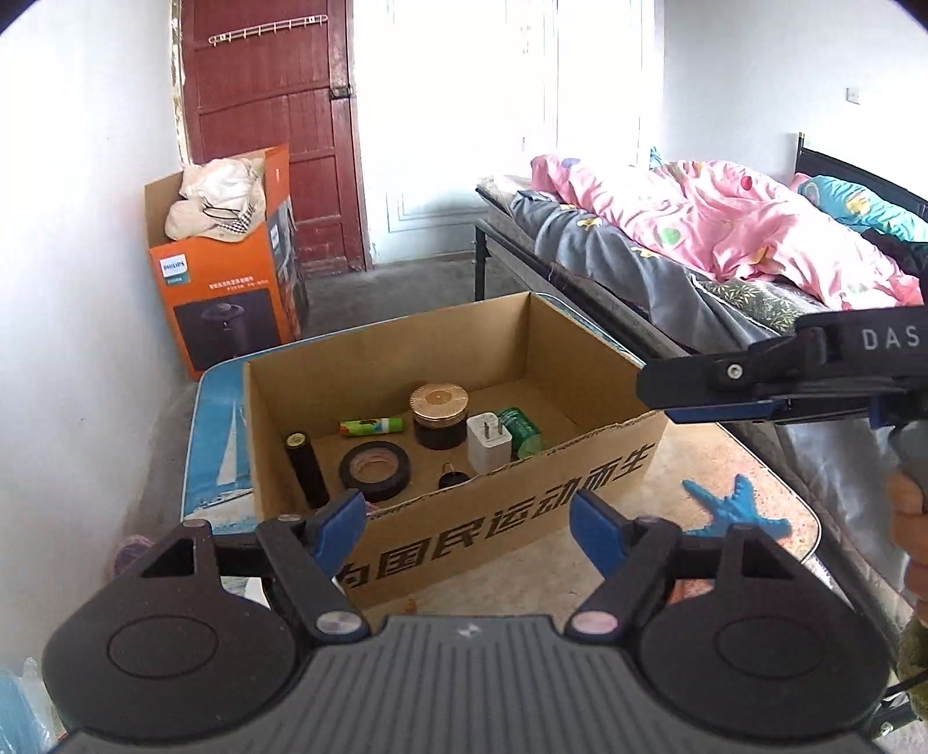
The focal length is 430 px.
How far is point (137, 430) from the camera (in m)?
1.029
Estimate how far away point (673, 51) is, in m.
2.065
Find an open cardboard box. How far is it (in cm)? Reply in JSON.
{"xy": [522, 499], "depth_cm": 29.2}
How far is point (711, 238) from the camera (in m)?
0.759
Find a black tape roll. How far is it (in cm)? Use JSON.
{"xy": [374, 470], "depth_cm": 40.3}
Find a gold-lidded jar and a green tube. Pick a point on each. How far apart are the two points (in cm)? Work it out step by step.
Gold-lidded jar: pixel (439, 415), depth ≈ 41.2 cm
Green tube: pixel (372, 428), depth ≈ 44.3 cm
Difference in the image plane ≈ 7.4 cm
Depth difference = 44.3 - 41.2 = 3.1 cm
Straight-line distance = √(difference in the image plane² + depth difference²) = √(7.4² + 3.1²) = 8.0 cm
